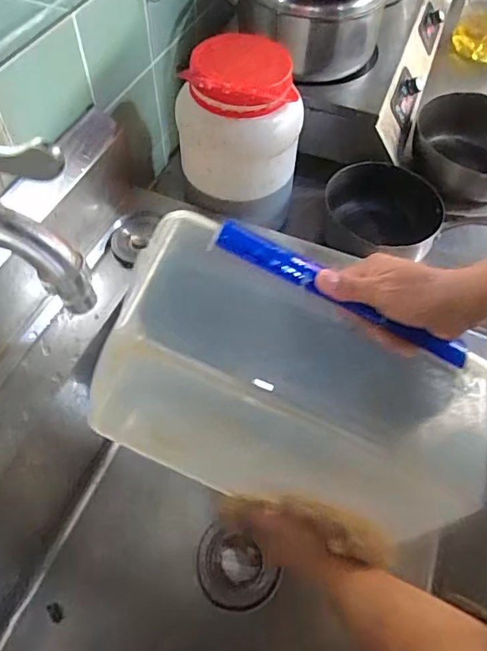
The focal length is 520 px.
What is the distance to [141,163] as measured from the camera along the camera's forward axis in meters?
0.855

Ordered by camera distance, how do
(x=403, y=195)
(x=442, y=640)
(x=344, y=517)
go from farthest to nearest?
(x=403, y=195) → (x=344, y=517) → (x=442, y=640)

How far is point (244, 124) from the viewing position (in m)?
0.633

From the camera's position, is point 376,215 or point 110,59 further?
point 376,215

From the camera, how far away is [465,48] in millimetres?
1072

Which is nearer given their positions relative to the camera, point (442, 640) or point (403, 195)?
point (442, 640)

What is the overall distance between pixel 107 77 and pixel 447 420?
0.620 meters

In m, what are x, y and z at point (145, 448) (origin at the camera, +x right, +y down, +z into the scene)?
(-0.097, 0.120, 0.551)

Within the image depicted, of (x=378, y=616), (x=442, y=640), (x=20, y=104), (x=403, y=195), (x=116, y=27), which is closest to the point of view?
(x=442, y=640)

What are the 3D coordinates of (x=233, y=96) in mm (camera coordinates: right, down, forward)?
(-12, -272, 588)

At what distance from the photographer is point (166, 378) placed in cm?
55.5

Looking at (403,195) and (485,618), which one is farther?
(403,195)

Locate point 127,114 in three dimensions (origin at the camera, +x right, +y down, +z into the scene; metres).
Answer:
(-0.176, -0.321, 0.761)

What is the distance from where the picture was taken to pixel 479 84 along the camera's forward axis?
3.484 ft

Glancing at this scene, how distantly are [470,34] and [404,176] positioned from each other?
1.741ft

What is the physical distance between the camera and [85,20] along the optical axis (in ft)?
1.977

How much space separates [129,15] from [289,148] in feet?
0.942

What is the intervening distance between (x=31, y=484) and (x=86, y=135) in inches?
17.75

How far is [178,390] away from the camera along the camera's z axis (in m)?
0.556

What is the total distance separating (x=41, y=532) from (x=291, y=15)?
30.65 inches

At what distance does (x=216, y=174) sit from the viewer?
2.243ft

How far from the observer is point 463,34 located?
3.493 ft

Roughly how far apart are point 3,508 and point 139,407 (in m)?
0.268
